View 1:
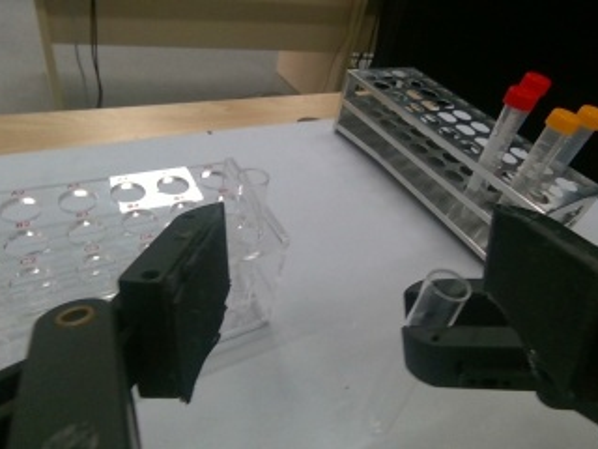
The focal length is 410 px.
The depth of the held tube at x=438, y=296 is 5.4 inches.
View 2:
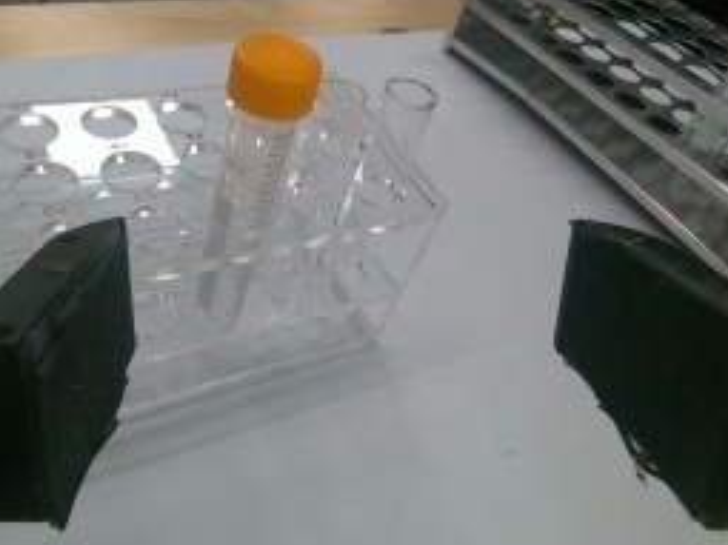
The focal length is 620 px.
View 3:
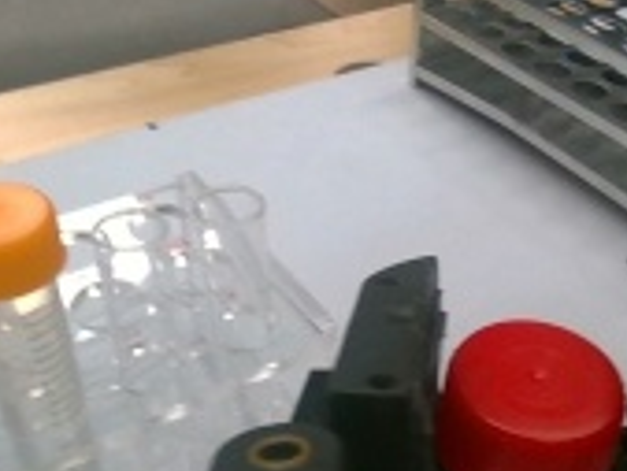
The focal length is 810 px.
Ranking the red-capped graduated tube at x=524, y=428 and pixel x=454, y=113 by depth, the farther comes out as pixel x=454, y=113.
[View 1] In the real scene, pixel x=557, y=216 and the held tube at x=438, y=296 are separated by 8.8 inches, point to point.
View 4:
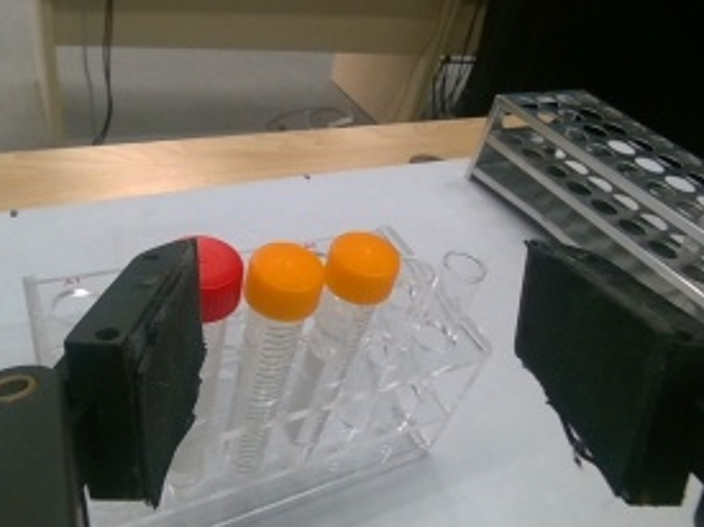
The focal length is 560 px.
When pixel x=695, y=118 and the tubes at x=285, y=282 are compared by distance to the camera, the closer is the tubes at x=285, y=282.
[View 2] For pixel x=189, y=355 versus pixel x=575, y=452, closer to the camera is pixel x=189, y=355.
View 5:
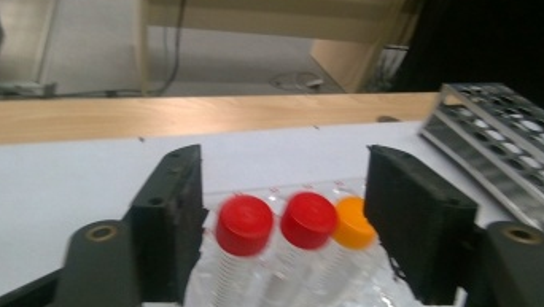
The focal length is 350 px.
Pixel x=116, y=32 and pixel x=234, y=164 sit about 80.2 inches from each other.
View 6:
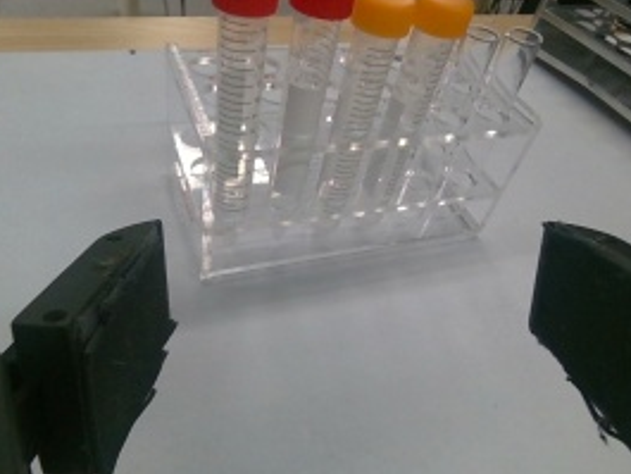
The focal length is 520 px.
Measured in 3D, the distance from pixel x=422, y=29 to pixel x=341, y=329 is 4.9 inches.
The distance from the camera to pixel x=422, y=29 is 7.4 inches.
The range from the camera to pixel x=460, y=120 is 9.1 inches.
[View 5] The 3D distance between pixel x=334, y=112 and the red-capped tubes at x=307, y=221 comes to 15.3 inches.
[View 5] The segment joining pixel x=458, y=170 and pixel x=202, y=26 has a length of 50.5 inches.
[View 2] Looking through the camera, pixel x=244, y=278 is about 7.2 inches away.
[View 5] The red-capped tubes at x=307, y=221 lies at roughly 4.9 inches from the camera.
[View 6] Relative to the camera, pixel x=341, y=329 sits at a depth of 8.8 inches.
